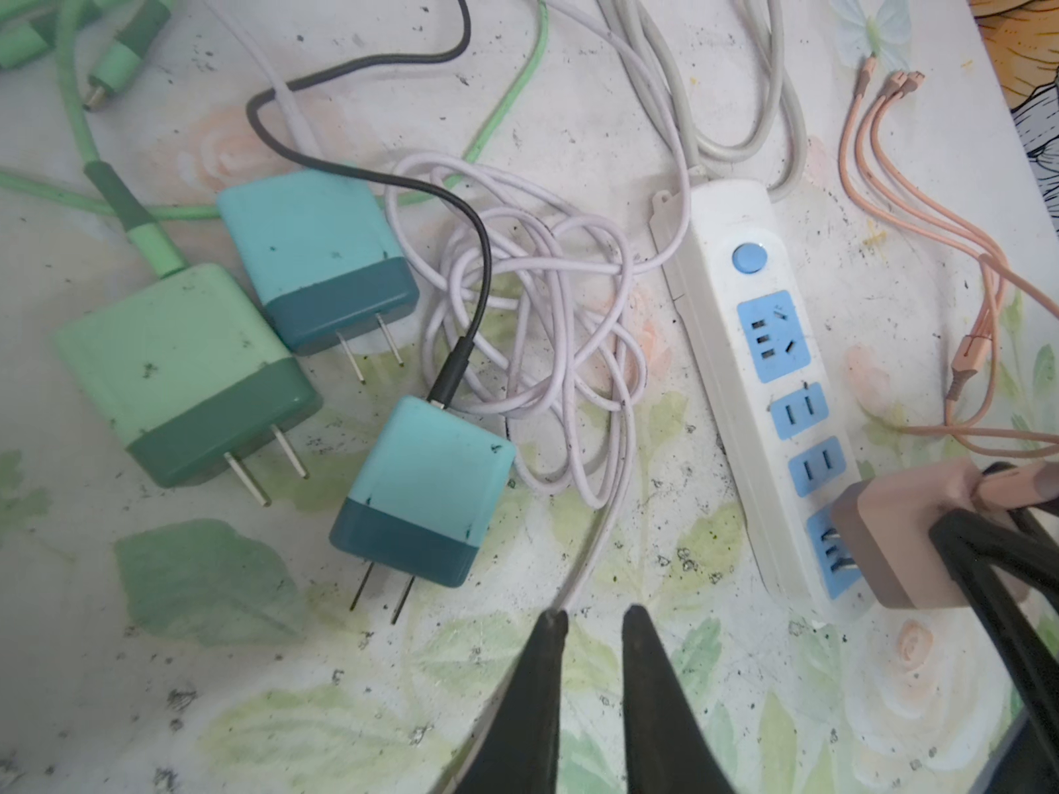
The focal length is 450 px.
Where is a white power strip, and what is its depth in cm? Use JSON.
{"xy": [732, 282], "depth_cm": 19.2}
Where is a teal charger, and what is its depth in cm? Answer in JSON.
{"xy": [322, 255], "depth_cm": 13.2}
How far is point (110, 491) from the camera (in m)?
0.126
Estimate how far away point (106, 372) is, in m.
0.110
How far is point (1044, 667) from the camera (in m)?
0.126
